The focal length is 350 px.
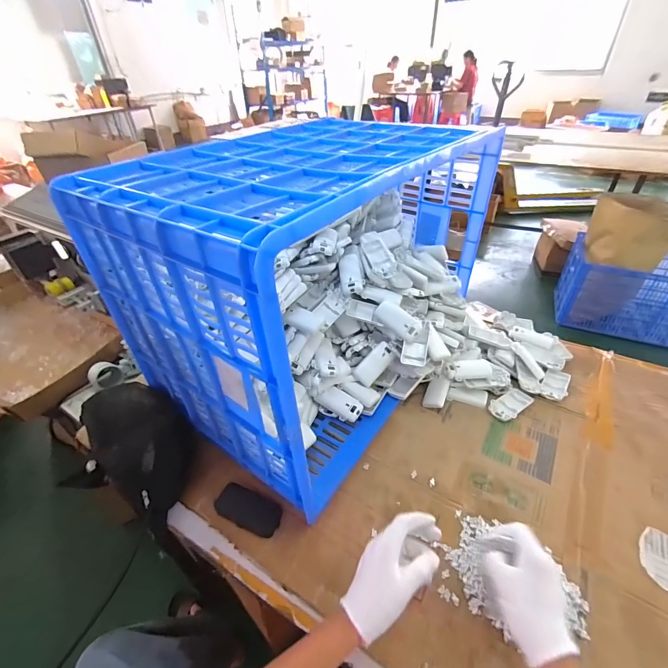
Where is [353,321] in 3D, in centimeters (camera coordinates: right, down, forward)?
(4.0, -2.6, 72.2)

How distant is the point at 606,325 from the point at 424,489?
1720 mm

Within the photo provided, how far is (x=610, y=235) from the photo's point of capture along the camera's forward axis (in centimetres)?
156.5

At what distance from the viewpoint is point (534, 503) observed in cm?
54.8

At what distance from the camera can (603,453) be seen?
59.9 centimetres

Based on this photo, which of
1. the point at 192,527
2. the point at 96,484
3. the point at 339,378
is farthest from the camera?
the point at 96,484

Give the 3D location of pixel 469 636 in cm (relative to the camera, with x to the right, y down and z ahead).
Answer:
(16.9, 37.6, 43.7)

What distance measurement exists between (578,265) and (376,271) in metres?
1.531

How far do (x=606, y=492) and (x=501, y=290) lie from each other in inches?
71.59

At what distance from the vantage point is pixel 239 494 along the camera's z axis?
575 millimetres

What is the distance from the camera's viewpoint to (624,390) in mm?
709

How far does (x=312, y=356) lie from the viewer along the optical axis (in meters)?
0.664

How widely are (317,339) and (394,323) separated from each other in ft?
0.494

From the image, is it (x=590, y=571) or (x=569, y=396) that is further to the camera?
(x=569, y=396)

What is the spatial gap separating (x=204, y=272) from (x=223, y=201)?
106 mm

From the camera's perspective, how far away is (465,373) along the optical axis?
2.312 ft

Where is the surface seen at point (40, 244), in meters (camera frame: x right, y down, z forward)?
(-0.703, -0.215, 0.840)

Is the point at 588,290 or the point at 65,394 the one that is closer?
the point at 65,394

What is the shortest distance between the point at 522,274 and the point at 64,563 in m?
2.488

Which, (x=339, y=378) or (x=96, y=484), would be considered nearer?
(x=339, y=378)

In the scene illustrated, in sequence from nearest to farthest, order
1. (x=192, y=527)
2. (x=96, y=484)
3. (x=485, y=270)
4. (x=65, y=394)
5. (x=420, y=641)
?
(x=420, y=641), (x=192, y=527), (x=65, y=394), (x=96, y=484), (x=485, y=270)

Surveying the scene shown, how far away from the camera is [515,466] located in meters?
0.599

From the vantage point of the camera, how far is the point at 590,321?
69.30 inches
